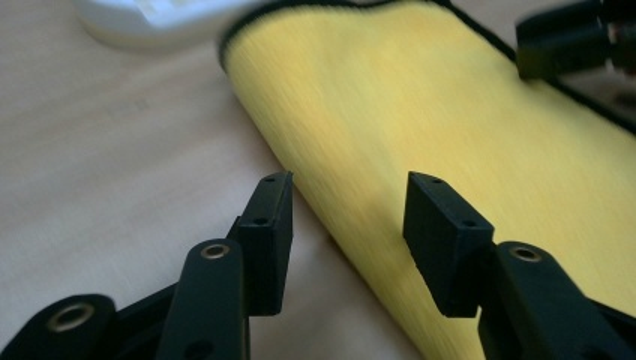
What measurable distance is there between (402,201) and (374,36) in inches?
4.90

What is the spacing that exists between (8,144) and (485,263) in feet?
0.60

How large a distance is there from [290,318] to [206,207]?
2.20 inches

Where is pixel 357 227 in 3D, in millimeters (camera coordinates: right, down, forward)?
(14, 17, 118)

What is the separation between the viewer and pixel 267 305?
7.6 cm

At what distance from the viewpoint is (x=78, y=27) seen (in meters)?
0.18

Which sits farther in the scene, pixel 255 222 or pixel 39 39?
pixel 39 39

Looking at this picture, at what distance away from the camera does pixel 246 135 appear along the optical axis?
0.523 ft

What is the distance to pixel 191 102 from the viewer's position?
16.5 centimetres

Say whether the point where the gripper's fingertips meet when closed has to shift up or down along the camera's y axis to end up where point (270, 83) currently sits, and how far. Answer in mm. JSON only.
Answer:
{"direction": "up", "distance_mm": 53}

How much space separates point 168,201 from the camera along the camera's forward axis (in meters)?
0.13

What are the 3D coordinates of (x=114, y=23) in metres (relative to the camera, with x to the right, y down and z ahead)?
(-0.109, -0.084, 0.172)

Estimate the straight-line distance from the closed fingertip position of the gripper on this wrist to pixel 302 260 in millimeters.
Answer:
35

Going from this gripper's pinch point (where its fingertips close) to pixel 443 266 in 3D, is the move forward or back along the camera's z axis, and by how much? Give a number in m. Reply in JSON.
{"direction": "back", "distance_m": 0.036}

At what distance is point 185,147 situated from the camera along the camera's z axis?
149 millimetres

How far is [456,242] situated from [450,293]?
0.043 feet

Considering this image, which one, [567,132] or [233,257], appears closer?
[233,257]

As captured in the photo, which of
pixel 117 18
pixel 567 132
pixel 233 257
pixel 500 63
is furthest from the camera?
pixel 500 63

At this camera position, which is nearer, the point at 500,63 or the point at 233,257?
the point at 233,257

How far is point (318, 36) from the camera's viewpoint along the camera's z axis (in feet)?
0.57

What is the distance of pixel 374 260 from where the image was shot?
11.2 cm

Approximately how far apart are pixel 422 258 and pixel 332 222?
0.05m

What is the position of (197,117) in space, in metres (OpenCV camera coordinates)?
(-0.060, -0.031, 0.160)

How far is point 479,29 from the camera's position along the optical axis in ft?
0.78

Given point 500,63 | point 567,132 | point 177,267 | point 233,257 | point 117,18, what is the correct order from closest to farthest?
point 233,257
point 177,267
point 117,18
point 567,132
point 500,63

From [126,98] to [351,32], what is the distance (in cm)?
12.9

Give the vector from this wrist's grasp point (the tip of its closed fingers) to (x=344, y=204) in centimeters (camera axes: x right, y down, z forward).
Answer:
(0.1, 0.2, 1.6)
